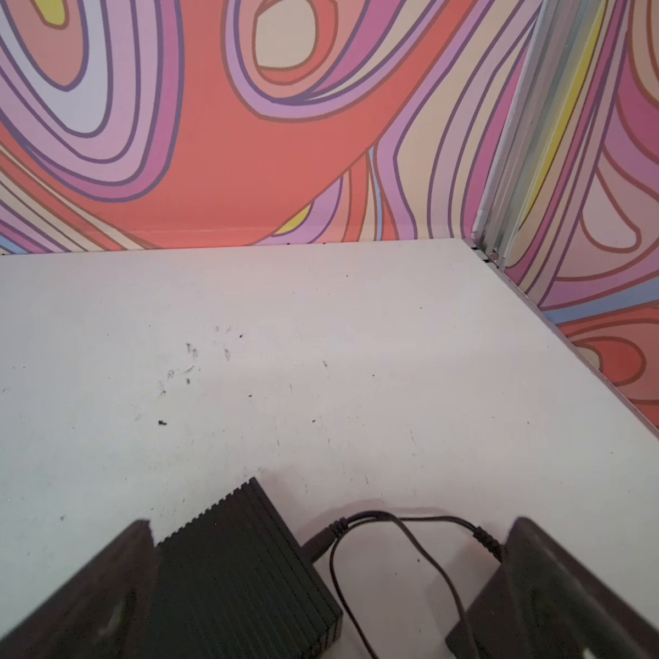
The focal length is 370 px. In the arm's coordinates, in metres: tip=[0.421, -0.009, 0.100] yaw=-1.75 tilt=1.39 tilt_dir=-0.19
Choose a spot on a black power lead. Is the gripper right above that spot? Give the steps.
Black power lead: pixel (329, 536)
Where the gripper would land: (312, 628)
Error right in the picture ≈ 0.008 m
Error up in the picture ≈ 0.040 m
Picture right, in the arm's axes = (cos(yaw), sin(yaw)) = (cos(-1.75), sin(-1.75)) = (-0.178, -0.984)
Picture up, in the arm's axes = (-sin(yaw), cos(yaw)) = (0.984, -0.178)
Move = error right × picture right + error up × picture up = 0.008 × (-0.178, -0.984) + 0.040 × (0.984, -0.178) = (0.038, -0.015) m
Goal = tip + move = (0.421, -0.009) + (0.038, -0.015) = (0.459, -0.024) m
Length of the move = √(0.038² + (-0.015)²) = 0.041 m
Lined up (within 0.02 m)? 0.041 ≥ 0.02, so no
